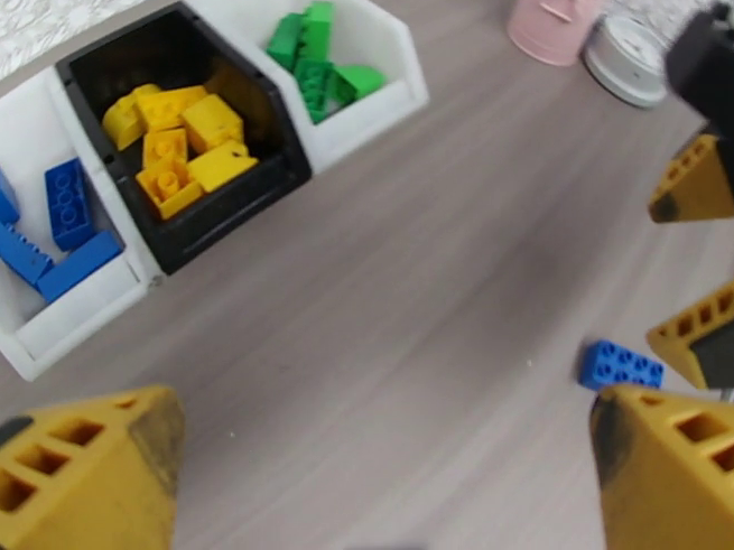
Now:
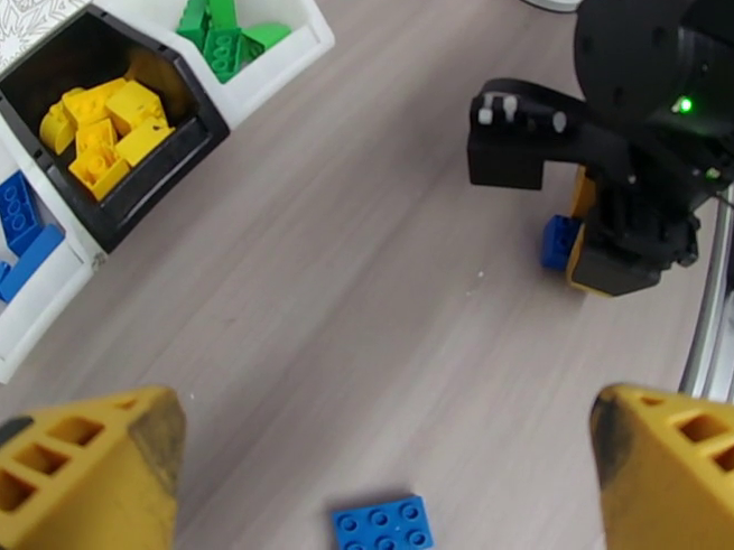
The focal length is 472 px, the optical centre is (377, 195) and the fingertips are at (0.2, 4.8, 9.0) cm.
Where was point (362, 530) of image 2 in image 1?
out of view
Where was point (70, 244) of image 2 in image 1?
[128, 260]
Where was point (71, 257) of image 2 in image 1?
[127, 273]
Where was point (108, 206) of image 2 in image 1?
[176, 230]
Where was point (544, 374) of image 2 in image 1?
[565, 468]
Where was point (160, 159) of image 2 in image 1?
[238, 192]
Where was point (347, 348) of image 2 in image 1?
[395, 415]
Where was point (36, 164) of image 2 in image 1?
[106, 169]
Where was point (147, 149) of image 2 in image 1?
[225, 177]
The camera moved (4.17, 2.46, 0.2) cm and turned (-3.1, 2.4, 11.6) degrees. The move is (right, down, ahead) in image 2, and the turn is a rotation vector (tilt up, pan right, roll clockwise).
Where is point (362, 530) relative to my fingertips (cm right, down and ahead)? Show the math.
Same point in image 1: out of view, so can't triangulate
Depth by eye ≈ 19.1 cm
Right of the camera ≈ -0.8 cm
Down from the camera ≈ 17.1 cm
Offset = (right, down, depth) - fingertips = (-0.8, 17.1, 19.1) - (0.2, 4.8, 9.0) = (-1.0, 12.3, 10.1) cm
Between the fingers? no
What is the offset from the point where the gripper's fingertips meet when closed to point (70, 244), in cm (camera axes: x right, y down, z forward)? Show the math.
Same point in image 1: (128, 260)
Lens distortion: too large to triangulate
Depth by eye ≈ 23.6 cm
Right of the camera ≈ -18.7 cm
Down from the camera ≈ 3.0 cm
Offset = (right, down, depth) - fingertips = (-18.7, 3.0, 23.6) - (0.2, 4.8, 9.0) = (-18.9, -1.8, 14.6) cm
Between the fingers? no
